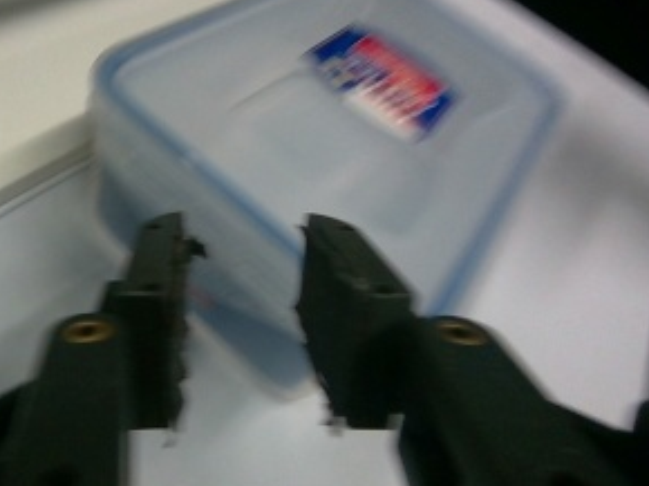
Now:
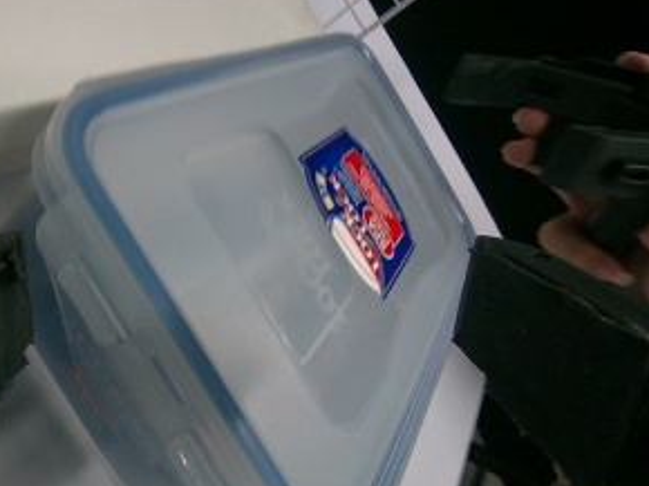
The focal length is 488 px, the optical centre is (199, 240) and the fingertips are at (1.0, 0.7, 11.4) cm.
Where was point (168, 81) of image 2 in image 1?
[175, 30]
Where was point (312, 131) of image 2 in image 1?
[316, 32]
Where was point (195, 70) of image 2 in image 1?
[197, 16]
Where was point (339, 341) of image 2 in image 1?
[367, 185]
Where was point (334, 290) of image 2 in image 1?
[357, 148]
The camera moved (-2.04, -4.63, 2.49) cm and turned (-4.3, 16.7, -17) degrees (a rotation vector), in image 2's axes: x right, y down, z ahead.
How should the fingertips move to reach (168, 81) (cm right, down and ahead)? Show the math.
Same point in image 1: (175, 30)
Lens distortion: small
Without the rotation = (175, 30) rotated by (4.3, -16.7, 17) degrees = (100, -44)
Shift in y = -44 − 81 = -125 px
Pixels from centre = -44 − 240 = -284 px
Depth = (focal length × move down − pixels from centre × move ahead) / shift = (488 × (-4.63) − (-284) × 2.49) / (-125) = (-2259.44 − (-707.16)) / (-125) = -1552.28 / (-125) = 12.4 cm
Right of the camera = (x − centre x) × depth / focal length = (168 − 199) × 12.4 / 488 = -0.8 cm
Down from the camera = (y − centre y) × depth / focal length = (81 − 240) × 12.4 / 488 = -4.0 cm
From the fingertips = (right, down, depth) − fingertips = (-0.8, -4.0, 12.4) − (1.0, 0.7, 11.4) = (-1.8, -4.7, 1.0) cm
Between the fingers? no
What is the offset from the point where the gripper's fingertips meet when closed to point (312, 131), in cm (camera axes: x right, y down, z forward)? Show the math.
Same point in image 1: (316, 32)
Lens distortion: small
Without the rotation = (316, 32) rotated by (4.3, -16.7, 17) degrees = (235, 21)
Shift in y = 21 − 131 = -110 px
Pixels from centre = 21 − 240 = -219 px
Depth = (focal length × move down − pixels from centre × move ahead) / shift = (488 × (-4.63) − (-219) × 2.49) / (-110) = (-2259.44 − (-545.31)) / (-110) = -1714.13 / (-110) = 15.6 cm
Right of the camera = (x − centre x) × depth / focal length = (312 − 199) × 15.6 / 488 = 3.6 cm
Down from the camera = (y − centre y) × depth / focal length = (131 − 240) × 15.6 / 488 = -3.5 cm
From the fingertips = (right, down, depth) − fingertips = (3.6, -3.5, 15.6) − (1.0, 0.7, 11.4) = (2.6, -4.2, 4.2) cm
Between the fingers? no
